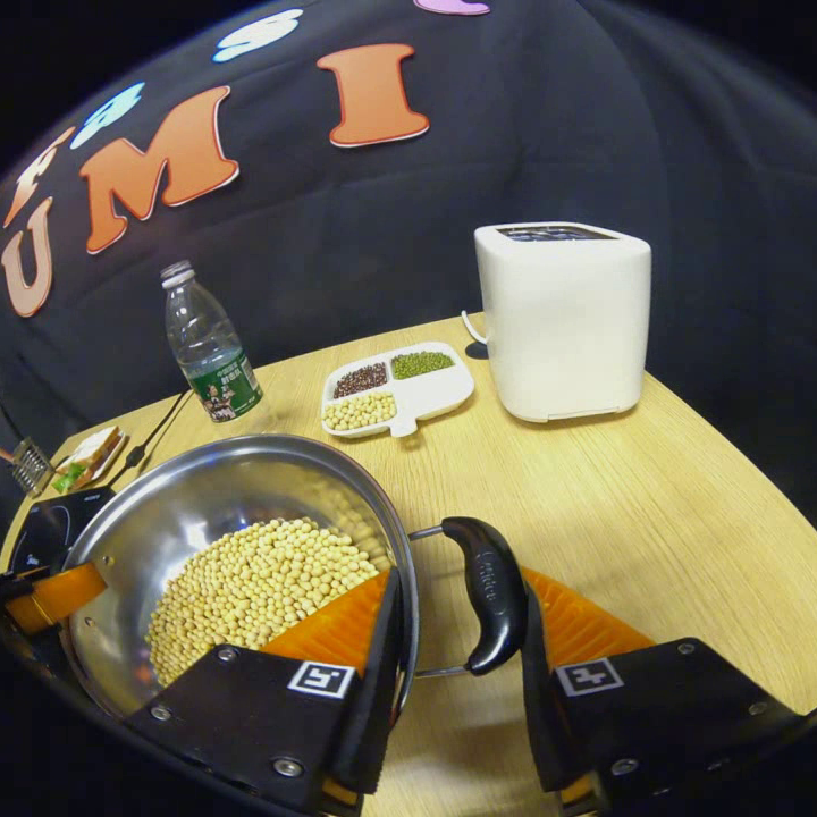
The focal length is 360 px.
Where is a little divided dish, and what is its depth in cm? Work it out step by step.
Location: (427, 393)
Opposite edges: (320, 414), (468, 373)
Size in pixels = √((468 − 320)² + (414 − 373)²) = 154 px
Physical size ≈ 15.5 cm
Distance = focal length × physical size ÷ size in pixels = 360 × 15.5 ÷ 154 = 36.2 cm
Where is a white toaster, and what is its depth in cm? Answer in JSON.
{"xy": [563, 270], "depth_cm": 21.1}
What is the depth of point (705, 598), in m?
0.140
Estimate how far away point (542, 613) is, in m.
0.097
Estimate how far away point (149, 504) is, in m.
0.180
